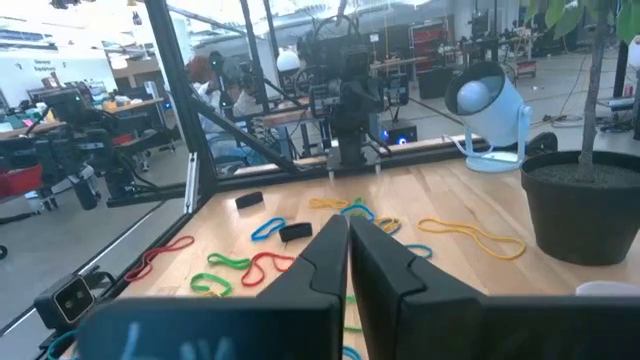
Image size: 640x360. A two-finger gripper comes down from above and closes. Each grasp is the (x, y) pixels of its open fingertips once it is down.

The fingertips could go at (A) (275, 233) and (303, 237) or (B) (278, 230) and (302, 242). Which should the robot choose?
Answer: B

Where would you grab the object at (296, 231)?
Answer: [[274, 239], [316, 226]]

